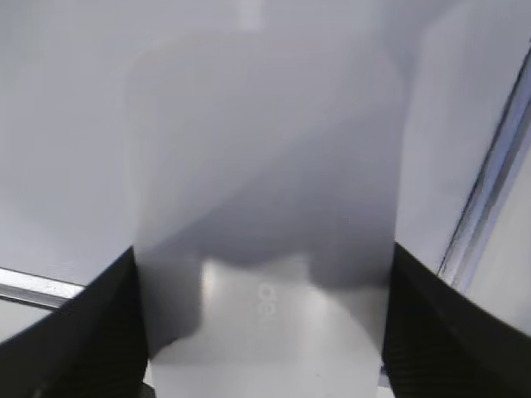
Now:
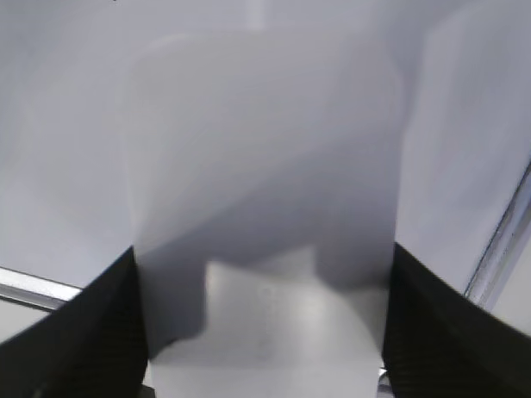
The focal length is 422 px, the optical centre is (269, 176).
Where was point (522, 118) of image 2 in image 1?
[487, 86]
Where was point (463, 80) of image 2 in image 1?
[424, 51]
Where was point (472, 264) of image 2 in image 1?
[448, 239]
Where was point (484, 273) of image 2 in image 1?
[461, 247]
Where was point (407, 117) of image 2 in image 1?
[370, 92]
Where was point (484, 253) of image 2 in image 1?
[460, 227]
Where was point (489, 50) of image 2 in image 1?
[447, 18]
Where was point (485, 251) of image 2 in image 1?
[460, 225]
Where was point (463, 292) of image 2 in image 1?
[441, 268]
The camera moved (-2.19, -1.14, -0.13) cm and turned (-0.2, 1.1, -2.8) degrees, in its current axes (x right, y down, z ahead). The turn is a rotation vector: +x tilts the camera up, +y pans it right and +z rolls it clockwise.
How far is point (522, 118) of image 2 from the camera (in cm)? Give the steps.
Same point in image 1: (487, 86)
Lens distortion: small
Corrected for the turn = (487, 86) rotated by (0.2, -1.1, 2.8) degrees = (481, 96)
Shift in x = 481 - 522 = -41 px
Pixels from centre = 481 - 269 = 212 px
Depth = (focal length * move right - pixels from centre * move ahead) / shift = (422 * (-2.19) - 212 * (-0.13)) / (-41) = (-924.18 - (-27.56)) / (-41) = -896.62 / (-41) = 21.9 cm
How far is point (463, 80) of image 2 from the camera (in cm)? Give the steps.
Same point in image 1: (424, 51)
Lens distortion: small
Corrected for the turn = (424, 51) rotated by (0.2, -1.1, 2.8) degrees = (421, 58)
Shift in x = 421 - 463 = -42 px
Pixels from centre = 421 - 269 = 152 px
Depth = (focal length * move right - pixels from centre * move ahead) / shift = (422 * (-2.19) - 152 * (-0.13)) / (-42) = (-924.18 - (-19.76)) / (-42) = -904.42 / (-42) = 21.5 cm
